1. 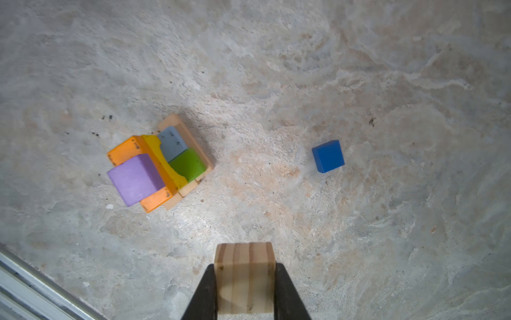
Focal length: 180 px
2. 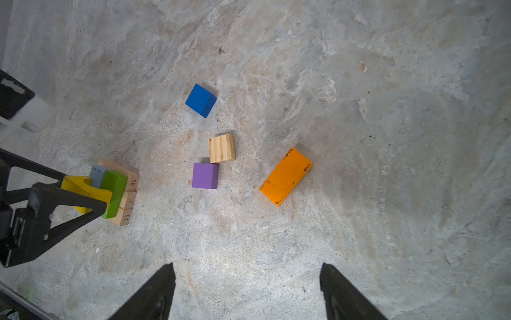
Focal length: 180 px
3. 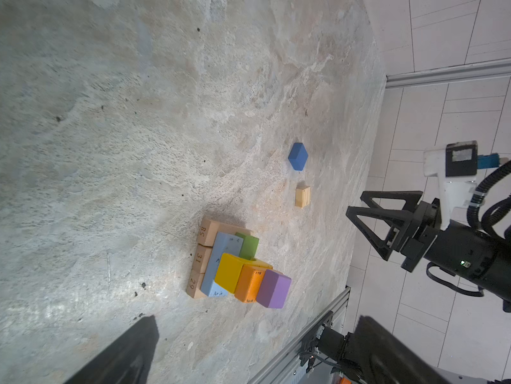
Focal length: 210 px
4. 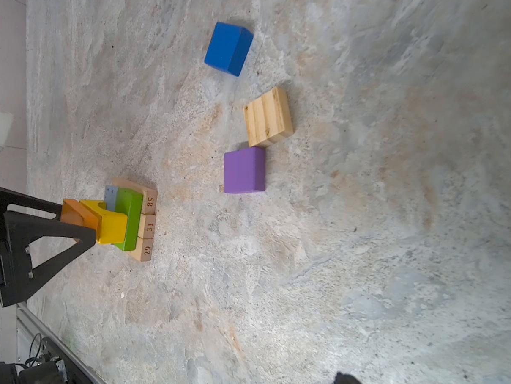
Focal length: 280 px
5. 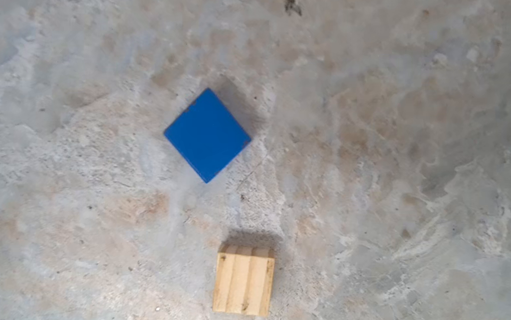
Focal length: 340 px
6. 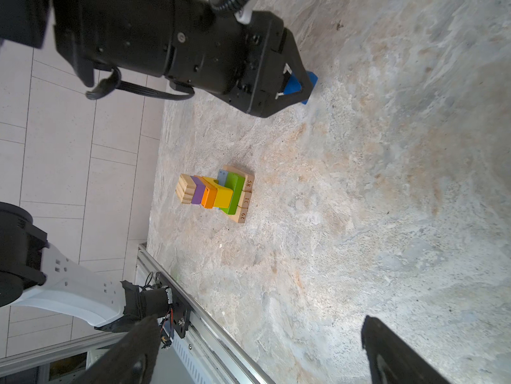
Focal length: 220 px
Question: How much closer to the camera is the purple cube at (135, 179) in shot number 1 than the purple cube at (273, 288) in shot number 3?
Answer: 5.3 centimetres.

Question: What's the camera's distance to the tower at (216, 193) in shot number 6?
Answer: 32.2 centimetres.

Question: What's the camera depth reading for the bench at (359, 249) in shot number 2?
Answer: 18.2 centimetres.

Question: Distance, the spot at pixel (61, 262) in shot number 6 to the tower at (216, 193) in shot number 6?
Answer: 24.4 centimetres.

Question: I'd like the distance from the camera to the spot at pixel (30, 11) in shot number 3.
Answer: 12.1 centimetres.

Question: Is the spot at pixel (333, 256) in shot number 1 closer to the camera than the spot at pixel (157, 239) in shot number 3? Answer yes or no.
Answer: No.

